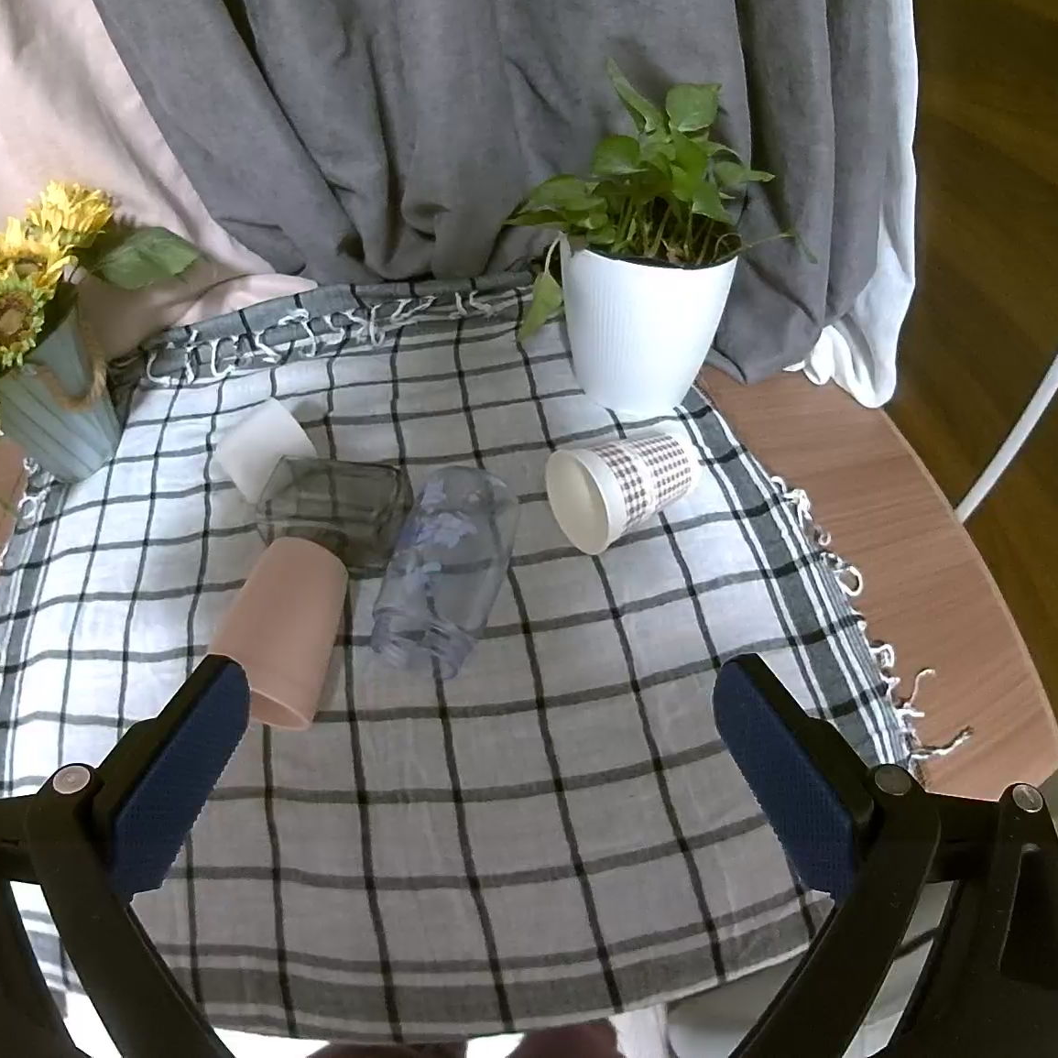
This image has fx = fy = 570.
Question: When the white cup at [616, 485] is spotted after the pink cup at [280, 626] during a straight side-to-side glance across the photo, toward which side, left or right, is the glance moving?
Answer: right

Question: If fog creeps into the image from the bottom edge, which of the green plant at [642, 170] or the pink cup at [280, 626] is swallowed first?
Answer: the pink cup

